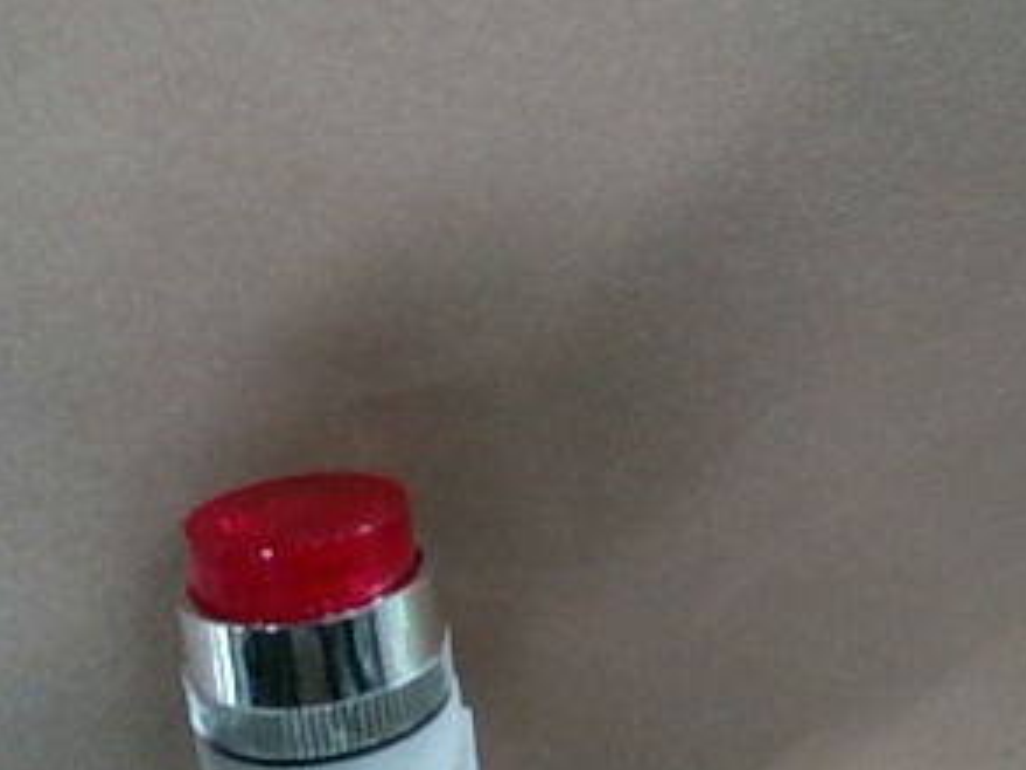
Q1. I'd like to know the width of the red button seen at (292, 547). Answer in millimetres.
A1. Maybe 22 mm.

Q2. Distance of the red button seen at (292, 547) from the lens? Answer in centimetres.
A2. 12.8 cm or so.

